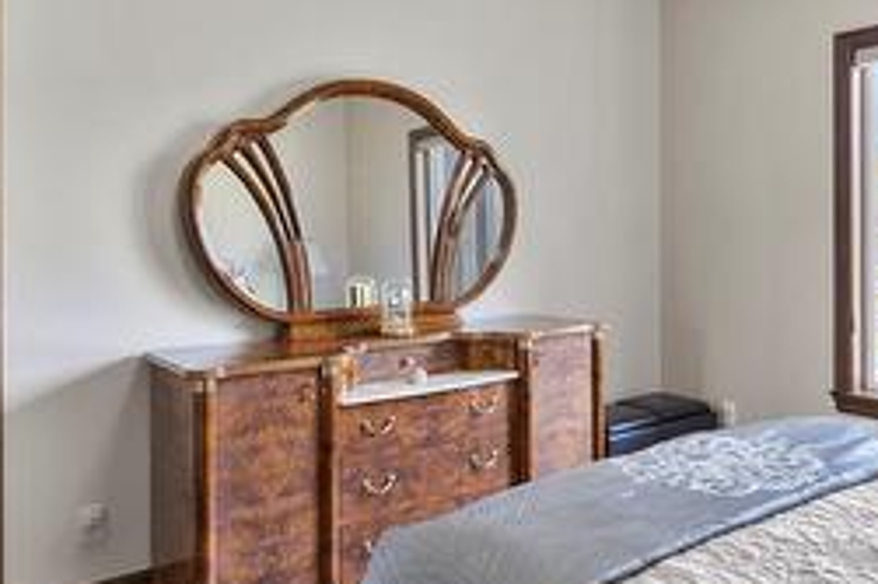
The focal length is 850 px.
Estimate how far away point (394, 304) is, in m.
3.176
